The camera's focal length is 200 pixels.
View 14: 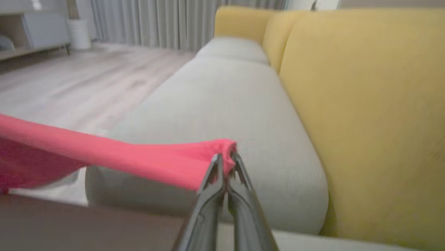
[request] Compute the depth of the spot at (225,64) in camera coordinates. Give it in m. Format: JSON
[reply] {"estimate_m": 1.111}
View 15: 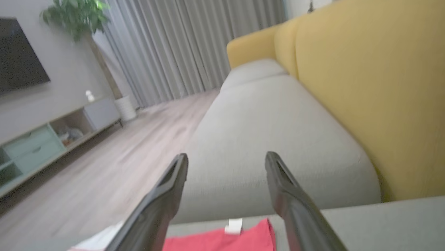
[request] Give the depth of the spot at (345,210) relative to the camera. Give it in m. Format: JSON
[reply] {"estimate_m": 0.293}
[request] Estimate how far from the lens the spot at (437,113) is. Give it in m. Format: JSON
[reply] {"estimate_m": 0.311}
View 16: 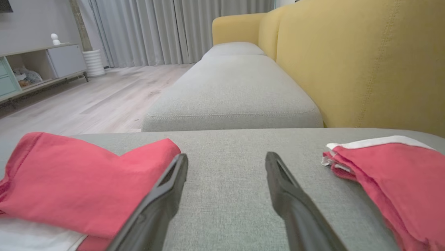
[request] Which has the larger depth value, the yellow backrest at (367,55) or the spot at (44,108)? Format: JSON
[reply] {"estimate": "spot at (44,108)"}
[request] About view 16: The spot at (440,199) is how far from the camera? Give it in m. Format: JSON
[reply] {"estimate_m": 0.161}
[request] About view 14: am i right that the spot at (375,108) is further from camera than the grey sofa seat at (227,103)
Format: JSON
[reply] {"estimate": false}
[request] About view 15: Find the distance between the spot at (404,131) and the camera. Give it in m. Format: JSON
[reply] {"estimate_m": 0.376}
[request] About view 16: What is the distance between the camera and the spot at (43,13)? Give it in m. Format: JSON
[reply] {"estimate_m": 2.437}
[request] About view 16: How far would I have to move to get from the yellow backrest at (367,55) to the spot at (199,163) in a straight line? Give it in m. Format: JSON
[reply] {"estimate_m": 0.461}
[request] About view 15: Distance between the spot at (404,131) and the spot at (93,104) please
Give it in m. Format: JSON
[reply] {"estimate_m": 2.911}
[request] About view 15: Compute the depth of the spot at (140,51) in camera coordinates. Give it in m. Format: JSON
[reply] {"estimate_m": 3.542}
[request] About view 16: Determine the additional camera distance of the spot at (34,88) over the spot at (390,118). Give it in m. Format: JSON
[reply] {"estimate_m": 1.476}
